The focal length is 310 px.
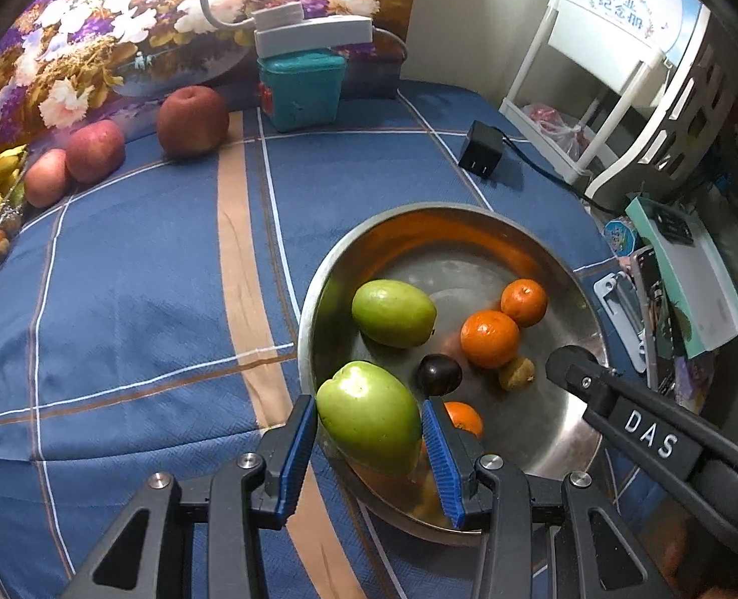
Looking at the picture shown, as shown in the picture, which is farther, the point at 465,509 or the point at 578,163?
the point at 578,163

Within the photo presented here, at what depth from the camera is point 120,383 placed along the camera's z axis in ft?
0.49

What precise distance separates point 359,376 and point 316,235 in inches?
5.52

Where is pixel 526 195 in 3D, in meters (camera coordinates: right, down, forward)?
(0.181, -0.123, 0.309)

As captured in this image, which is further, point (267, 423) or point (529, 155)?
point (529, 155)

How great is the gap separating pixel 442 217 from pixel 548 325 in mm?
126

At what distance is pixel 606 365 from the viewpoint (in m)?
0.18

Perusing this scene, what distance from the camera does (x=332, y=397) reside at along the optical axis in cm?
10.9

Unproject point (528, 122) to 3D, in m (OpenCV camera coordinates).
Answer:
(0.282, -0.321, 0.428)

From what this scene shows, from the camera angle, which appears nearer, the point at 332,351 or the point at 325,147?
the point at 332,351

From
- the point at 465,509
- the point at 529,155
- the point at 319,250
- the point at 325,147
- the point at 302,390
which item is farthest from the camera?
the point at 529,155

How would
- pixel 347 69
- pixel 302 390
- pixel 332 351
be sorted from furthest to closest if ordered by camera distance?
pixel 347 69 > pixel 332 351 > pixel 302 390

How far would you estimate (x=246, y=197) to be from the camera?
23.0 cm

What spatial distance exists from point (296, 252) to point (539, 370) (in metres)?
0.20

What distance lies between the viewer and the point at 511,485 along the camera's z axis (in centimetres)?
6.1

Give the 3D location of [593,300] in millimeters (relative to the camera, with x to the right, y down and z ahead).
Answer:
(234, -4, 259)

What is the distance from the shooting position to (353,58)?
11.76 inches

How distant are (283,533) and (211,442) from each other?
67 millimetres

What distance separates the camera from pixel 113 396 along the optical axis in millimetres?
144

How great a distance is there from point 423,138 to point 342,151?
107 mm

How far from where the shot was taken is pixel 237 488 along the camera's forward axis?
2.35 inches

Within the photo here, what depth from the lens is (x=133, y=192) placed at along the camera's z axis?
0.721ft

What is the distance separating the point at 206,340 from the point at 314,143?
0.22 meters
